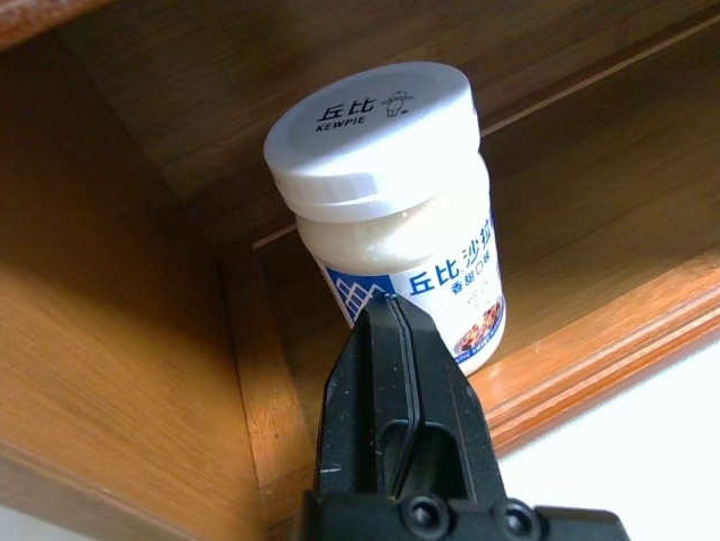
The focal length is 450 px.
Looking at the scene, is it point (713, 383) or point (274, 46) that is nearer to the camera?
point (713, 383)

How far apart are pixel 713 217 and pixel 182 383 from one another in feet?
0.674

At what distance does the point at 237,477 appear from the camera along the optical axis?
5.30 inches

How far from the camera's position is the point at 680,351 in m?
0.150

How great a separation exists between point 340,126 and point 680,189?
16.2cm

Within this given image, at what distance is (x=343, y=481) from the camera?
2.51 inches

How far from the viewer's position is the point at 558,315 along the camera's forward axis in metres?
0.167

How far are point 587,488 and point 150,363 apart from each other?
0.143 metres

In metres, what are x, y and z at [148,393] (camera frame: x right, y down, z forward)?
(-0.059, 0.034, 0.123)

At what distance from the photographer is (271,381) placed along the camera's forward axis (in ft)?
0.560

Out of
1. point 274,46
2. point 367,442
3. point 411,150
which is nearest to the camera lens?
point 367,442

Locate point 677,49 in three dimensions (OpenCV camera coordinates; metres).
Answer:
(0.185, -0.129, 0.260)

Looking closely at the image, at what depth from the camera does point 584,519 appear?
6.2 cm

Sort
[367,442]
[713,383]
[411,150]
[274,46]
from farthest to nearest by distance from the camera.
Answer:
1. [274,46]
2. [713,383]
3. [411,150]
4. [367,442]

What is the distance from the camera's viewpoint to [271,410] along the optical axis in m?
0.155

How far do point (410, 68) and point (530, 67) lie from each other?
0.182 m

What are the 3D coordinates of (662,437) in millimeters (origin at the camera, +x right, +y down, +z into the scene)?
(99, 55, 145)

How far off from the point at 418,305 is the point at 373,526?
7.0 centimetres

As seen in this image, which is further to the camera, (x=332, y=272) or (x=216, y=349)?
(x=216, y=349)

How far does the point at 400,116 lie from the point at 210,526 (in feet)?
0.365

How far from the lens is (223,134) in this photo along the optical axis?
234 mm

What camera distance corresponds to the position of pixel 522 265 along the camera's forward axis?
0.616ft

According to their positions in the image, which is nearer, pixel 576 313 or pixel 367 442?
pixel 367 442
